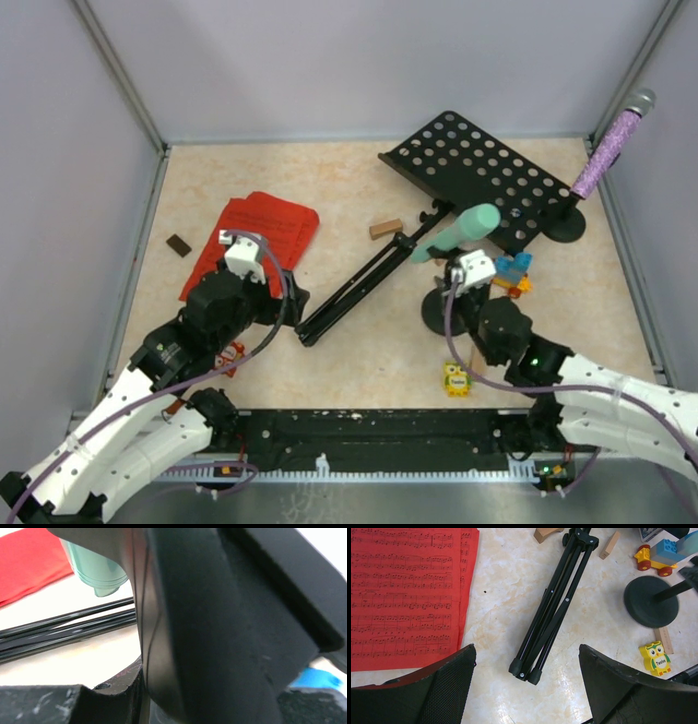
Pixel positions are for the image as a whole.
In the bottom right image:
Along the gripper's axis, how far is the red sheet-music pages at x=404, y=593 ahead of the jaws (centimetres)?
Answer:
16.6
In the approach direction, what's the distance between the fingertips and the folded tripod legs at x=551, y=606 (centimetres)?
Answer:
15.1
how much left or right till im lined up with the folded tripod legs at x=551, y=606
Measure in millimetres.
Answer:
43 to the right
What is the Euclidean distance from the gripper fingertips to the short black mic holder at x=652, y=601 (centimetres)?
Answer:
29.9
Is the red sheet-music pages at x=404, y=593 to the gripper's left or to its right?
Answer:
left
